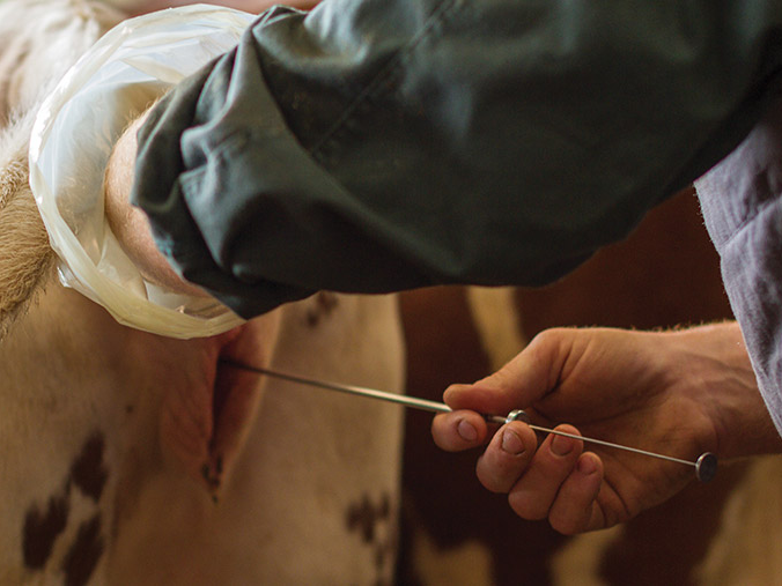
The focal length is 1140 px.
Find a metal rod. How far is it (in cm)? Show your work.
Pixel: (439, 407)
Edges: (223, 362), (716, 466)
Apparent span = √((716 − 223)² + (466 − 362)²) = 504 px
Real span ≈ 24.0 cm
Depth = focal length × real span ÷ apparent span = 1140 × 24.0 ÷ 504 = 54.3 cm
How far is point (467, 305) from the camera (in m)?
0.755
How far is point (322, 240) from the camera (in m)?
0.393
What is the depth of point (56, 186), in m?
0.457
